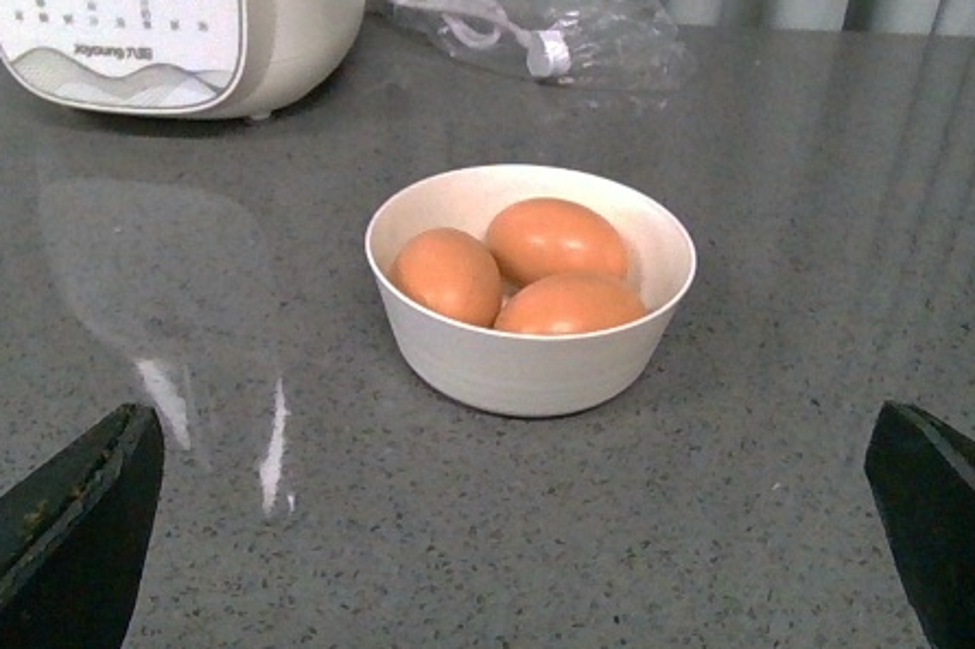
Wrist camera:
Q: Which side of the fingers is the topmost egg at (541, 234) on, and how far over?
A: Right by 0.034 metres.
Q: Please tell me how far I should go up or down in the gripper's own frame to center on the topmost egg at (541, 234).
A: Down by 0.099 metres.
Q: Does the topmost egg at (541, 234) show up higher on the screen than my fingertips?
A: Yes.
